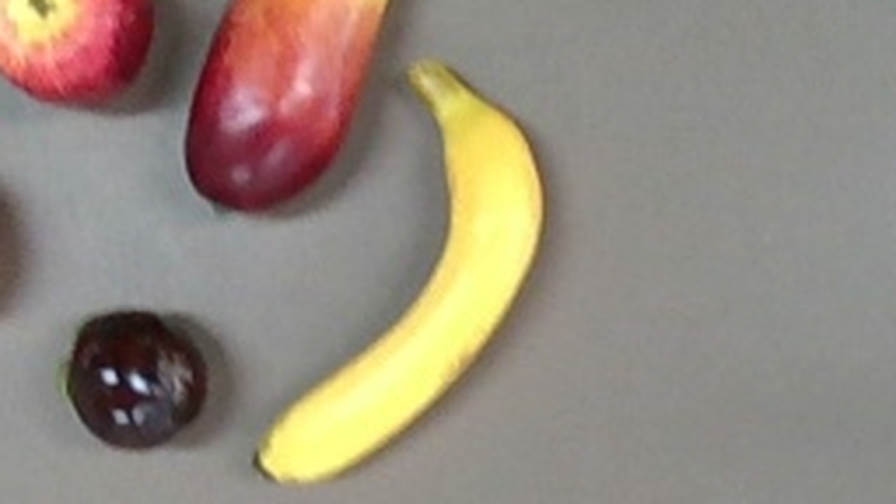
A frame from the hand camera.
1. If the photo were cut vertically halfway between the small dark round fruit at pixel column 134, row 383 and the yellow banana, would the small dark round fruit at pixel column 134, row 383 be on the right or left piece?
left
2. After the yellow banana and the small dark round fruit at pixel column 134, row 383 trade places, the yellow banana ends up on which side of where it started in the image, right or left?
left
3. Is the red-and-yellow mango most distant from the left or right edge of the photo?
right
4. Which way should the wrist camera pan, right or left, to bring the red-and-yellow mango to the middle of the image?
left
